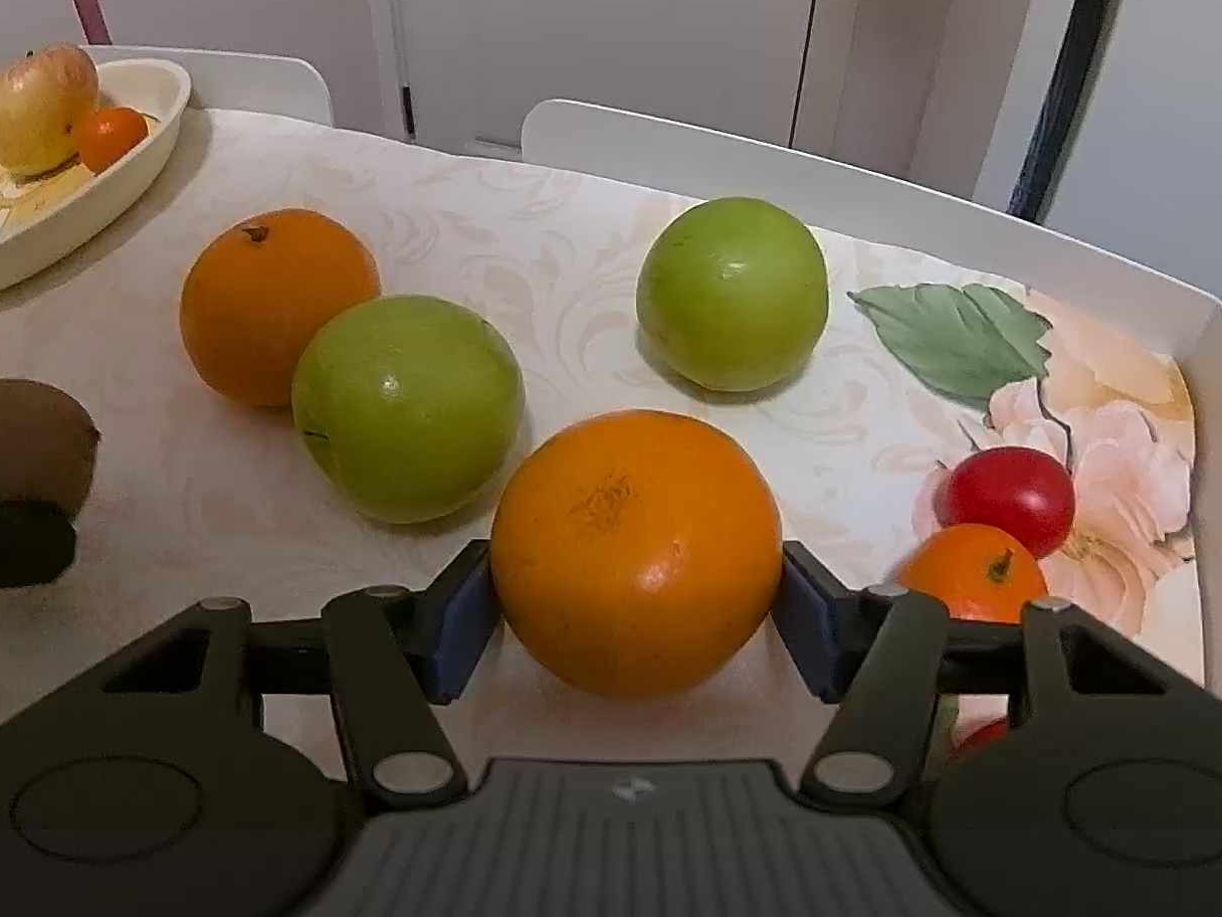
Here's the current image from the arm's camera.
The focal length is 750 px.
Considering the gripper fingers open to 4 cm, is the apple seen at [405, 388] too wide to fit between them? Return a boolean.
true

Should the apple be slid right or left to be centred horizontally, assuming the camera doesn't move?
right

